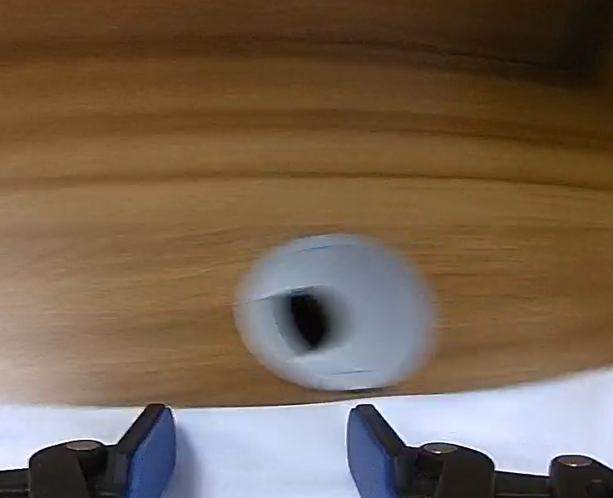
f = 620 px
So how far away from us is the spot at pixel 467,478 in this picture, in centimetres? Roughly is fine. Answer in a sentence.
The spot at pixel 467,478 has a depth from the camera of 9 cm.
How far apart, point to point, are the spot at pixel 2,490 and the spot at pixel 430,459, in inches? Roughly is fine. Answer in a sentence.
Measured point to point, the spot at pixel 2,490 and the spot at pixel 430,459 are 3 in apart.
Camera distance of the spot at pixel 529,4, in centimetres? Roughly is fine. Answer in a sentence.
Looking through the camera, the spot at pixel 529,4 is about 27 cm away.
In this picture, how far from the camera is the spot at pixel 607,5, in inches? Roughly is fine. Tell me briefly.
The spot at pixel 607,5 sits 11 in from the camera.
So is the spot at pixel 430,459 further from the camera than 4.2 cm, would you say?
Yes
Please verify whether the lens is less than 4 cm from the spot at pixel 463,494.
No
